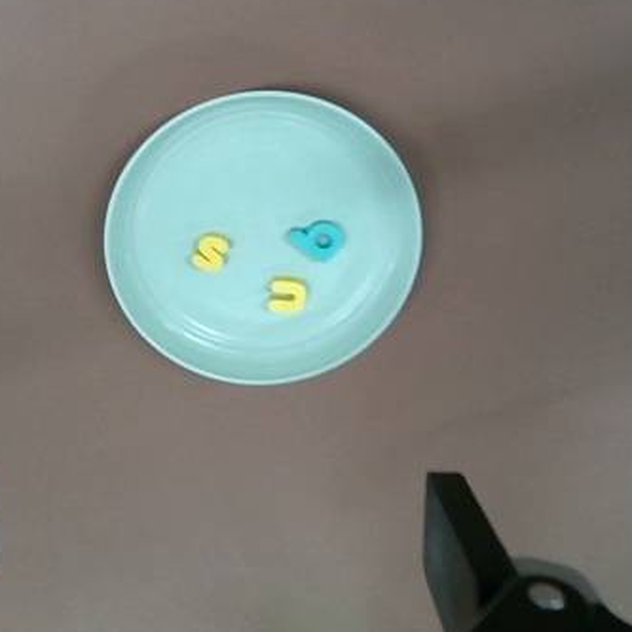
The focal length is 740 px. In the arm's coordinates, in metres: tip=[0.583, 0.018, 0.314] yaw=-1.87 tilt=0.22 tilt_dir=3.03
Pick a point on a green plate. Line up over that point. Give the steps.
Green plate: pixel (223, 154)
Spot straight below the gripper: (220, 154)
Error right in the picture ≈ 0.002 m
Error up in the picture ≈ 0.001 m
Picture right, in the arm's axes = (cos(yaw), sin(yaw)) = (cos(-1.87), sin(-1.87)) = (-0.295, -0.956)
Picture up, in the arm's axes = (-sin(yaw), cos(yaw)) = (0.956, -0.295)
Move = error right * picture right + error up * picture up = 0.002 * (-0.295, -0.956) + 0.001 * (0.956, -0.295) = (0.000, -0.002) m
New position = tip + move = (0.583, 0.018) + (0.000, -0.002) = (0.583, 0.016) m
Distance to move = sqrt(0.000^2 + (-0.002)^2) = 0.002 m
Already lined up (within 0.02 m)? 0.002 < 0.02, so yes
